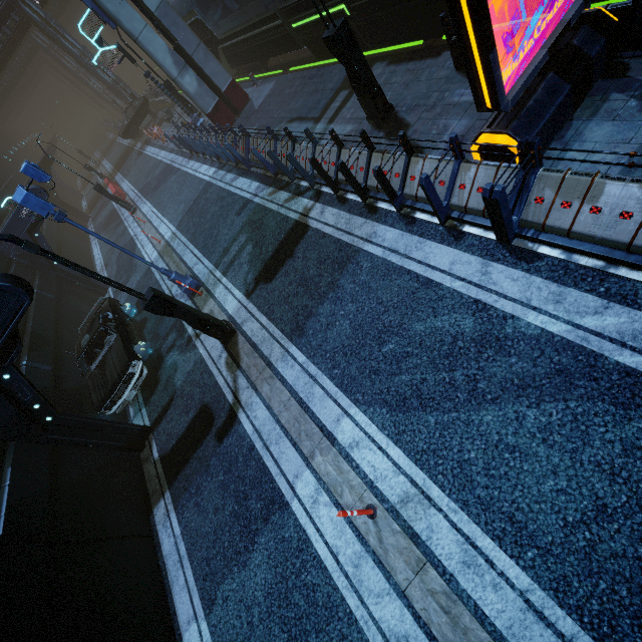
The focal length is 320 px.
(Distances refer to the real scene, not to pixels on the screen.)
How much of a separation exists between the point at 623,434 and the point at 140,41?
19.5m

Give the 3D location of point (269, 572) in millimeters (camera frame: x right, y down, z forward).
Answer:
(-930, 4526, 5781)

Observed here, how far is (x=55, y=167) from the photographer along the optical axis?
4956 centimetres

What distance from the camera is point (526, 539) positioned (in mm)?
3953

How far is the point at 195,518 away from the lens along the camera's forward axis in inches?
291

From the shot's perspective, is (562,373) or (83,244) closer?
(562,373)

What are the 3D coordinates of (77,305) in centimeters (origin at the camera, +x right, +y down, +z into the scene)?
(-1201, -77, 1584)

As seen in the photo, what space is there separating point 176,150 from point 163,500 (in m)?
21.4

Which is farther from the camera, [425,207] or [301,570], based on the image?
[425,207]

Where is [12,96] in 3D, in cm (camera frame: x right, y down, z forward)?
(-4673, -3396, 4862)

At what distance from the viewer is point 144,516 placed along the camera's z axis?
8281 mm

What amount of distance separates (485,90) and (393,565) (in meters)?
7.22

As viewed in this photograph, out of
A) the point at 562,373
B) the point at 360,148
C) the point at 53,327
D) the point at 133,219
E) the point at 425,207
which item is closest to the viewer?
the point at 562,373

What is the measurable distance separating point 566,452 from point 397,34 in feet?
39.2

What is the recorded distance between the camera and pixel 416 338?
5855mm

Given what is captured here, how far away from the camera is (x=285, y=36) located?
1295 cm

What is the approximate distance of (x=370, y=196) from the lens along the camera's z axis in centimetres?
790

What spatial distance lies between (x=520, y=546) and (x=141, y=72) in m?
84.7

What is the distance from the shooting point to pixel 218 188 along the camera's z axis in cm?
1442

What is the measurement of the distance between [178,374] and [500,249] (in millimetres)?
9461

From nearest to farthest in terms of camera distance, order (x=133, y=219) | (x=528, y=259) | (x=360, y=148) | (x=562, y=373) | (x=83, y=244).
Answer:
(x=562, y=373) → (x=528, y=259) → (x=360, y=148) → (x=133, y=219) → (x=83, y=244)

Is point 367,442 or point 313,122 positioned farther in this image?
point 313,122

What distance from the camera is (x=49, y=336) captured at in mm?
11914
